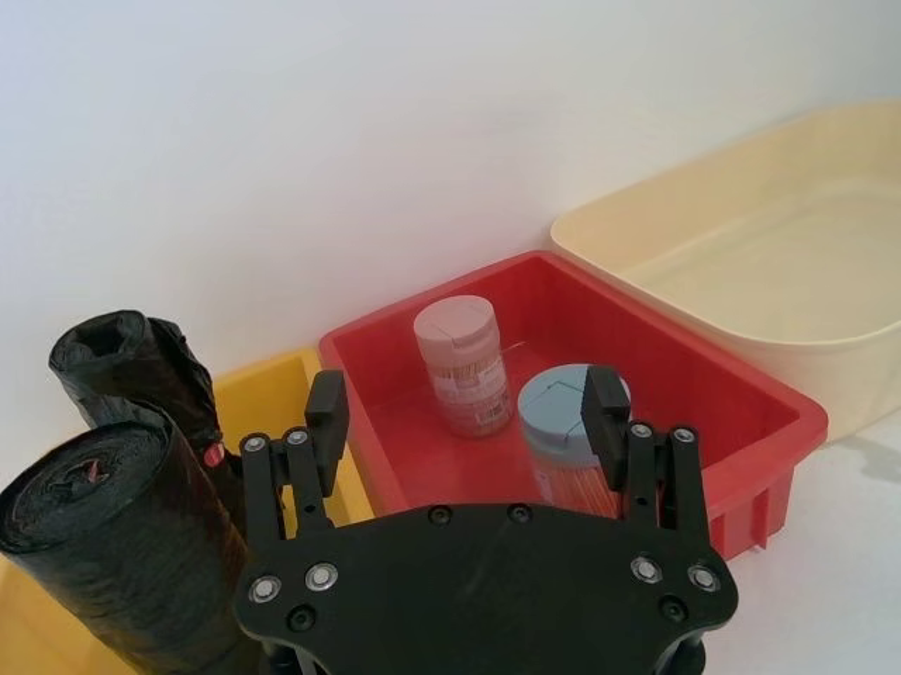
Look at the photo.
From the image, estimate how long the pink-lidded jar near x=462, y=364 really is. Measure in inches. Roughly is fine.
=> 4 inches.
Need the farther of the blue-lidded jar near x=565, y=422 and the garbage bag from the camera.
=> The blue-lidded jar.
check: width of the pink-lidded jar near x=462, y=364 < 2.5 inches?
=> Yes.
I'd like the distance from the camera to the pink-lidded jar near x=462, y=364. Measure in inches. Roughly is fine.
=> 13 inches.
